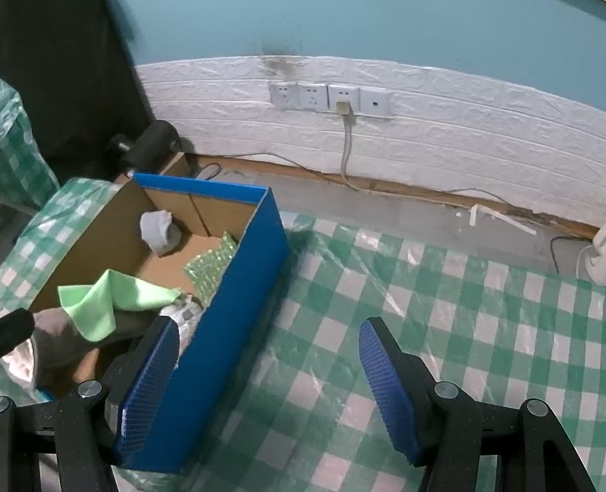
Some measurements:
How far away from the viewer does the spot at <41, 360> sit? Answer: 8.7 inches
I want the one farther from the camera, the spot at <393, 89> or the spot at <204, 87>. Answer: the spot at <204, 87>
Tell me which of the spot at <392, 218> and the spot at <219, 163> is more distant from the lens. Answer: the spot at <219, 163>
